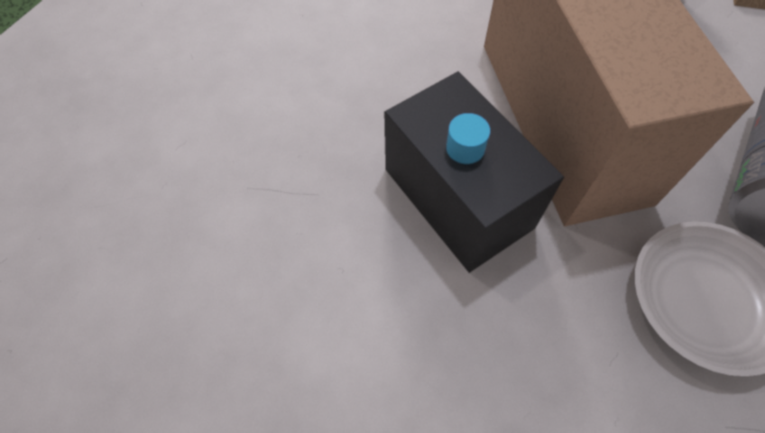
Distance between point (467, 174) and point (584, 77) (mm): 78 mm
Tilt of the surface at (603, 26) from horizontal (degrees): 0 deg
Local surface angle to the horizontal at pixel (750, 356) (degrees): 40 deg
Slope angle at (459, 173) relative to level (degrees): 0 deg
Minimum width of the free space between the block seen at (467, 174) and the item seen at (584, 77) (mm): 18 mm
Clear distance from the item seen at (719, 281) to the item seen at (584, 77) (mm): 21 mm
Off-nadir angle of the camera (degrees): 28 deg
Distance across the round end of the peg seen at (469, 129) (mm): 21 mm
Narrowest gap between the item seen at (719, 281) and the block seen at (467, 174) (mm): 59 mm
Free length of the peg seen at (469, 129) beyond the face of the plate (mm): 16 mm
